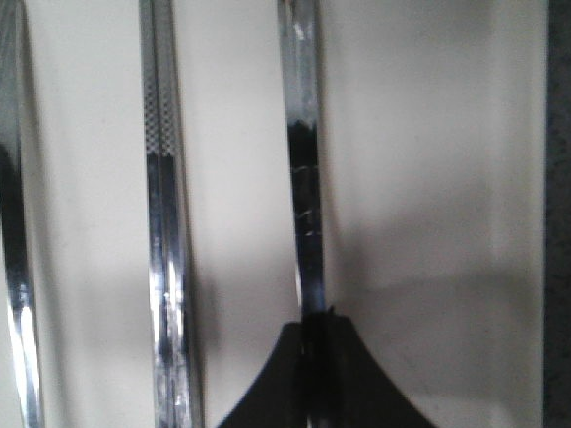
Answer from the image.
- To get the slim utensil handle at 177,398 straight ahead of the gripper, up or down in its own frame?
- The gripper should go down.
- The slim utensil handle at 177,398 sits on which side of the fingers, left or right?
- The slim utensil handle at 177,398? left.
